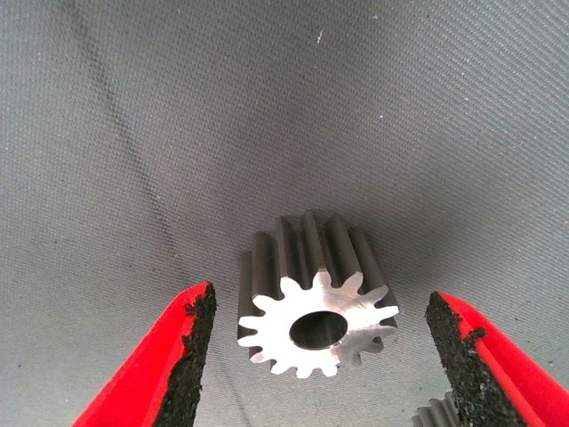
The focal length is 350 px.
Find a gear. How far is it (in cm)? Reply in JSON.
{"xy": [318, 304], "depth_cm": 8.1}
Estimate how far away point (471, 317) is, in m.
0.082
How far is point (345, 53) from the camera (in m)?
0.074
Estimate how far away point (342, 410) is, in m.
0.157
